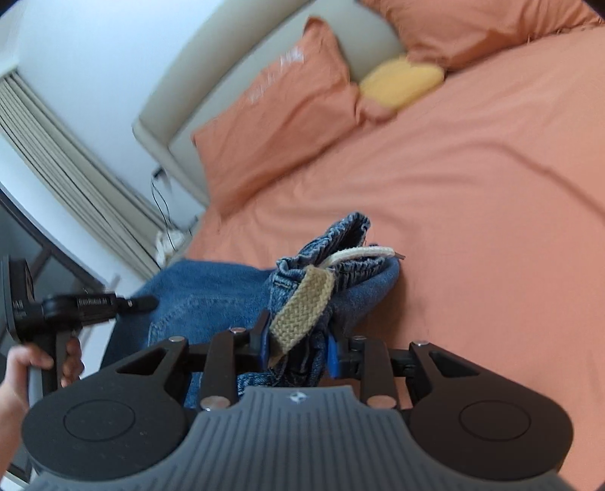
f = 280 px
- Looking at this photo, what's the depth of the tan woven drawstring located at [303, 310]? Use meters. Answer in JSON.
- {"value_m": 0.118}
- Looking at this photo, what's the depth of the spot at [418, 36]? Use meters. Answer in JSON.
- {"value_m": 0.491}
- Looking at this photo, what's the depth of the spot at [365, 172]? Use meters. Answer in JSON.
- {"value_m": 0.480}
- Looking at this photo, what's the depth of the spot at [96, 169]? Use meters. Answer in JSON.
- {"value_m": 1.320}
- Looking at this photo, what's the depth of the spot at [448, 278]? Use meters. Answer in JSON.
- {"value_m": 0.245}
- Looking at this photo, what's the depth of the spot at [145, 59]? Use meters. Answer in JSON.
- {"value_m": 0.892}
